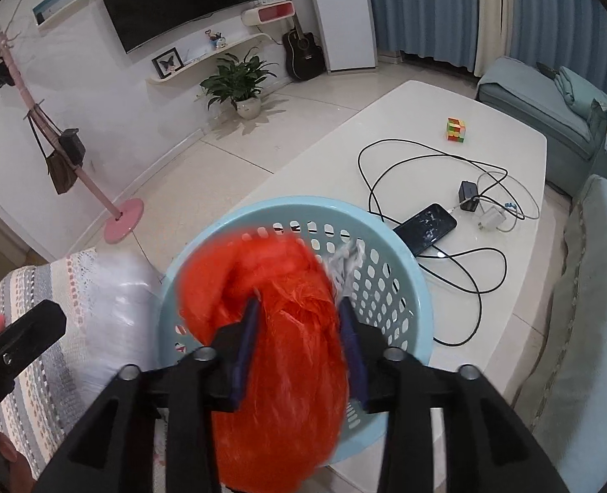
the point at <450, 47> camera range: 1444 millimetres
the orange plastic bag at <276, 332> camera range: 104 millimetres
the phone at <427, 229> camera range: 503 millimetres
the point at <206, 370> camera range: 68 millimetres
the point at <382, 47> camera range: 1879 millimetres
